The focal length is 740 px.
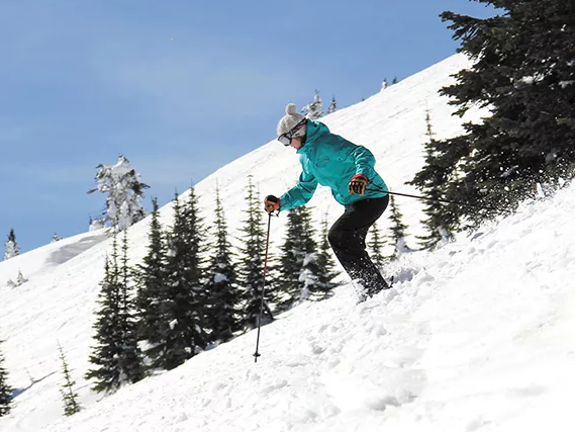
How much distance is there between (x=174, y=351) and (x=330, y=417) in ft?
102

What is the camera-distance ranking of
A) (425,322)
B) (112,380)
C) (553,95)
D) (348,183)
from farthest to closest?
(112,380), (553,95), (348,183), (425,322)

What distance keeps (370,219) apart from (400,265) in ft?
9.79

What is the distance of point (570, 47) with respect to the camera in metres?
13.3

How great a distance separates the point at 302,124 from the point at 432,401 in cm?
488

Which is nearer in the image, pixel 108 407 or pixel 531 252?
pixel 531 252

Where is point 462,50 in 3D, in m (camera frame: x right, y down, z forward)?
(3.55, -3.37, 14.96)

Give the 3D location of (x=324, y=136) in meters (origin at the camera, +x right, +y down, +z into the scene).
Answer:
(0.46, -0.98, 9.03)

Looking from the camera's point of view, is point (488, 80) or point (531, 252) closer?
point (531, 252)

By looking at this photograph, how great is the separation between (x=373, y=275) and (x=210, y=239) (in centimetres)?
6537

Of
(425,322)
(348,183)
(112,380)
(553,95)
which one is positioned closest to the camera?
(425,322)

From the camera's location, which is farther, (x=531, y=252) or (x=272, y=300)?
(x=272, y=300)

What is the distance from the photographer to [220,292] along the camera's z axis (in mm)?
38619

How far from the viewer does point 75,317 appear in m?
77.2

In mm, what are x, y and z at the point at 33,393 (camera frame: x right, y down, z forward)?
(-17790, 12418, 51929)

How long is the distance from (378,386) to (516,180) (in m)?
8.74

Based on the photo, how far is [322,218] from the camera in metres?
72.3

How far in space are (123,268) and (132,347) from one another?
5573 millimetres

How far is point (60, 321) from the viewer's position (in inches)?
3081

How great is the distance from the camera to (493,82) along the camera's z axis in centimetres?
1441

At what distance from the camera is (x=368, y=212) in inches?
351

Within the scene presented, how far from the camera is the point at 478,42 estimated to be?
14745 millimetres

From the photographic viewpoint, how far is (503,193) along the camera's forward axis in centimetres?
1282
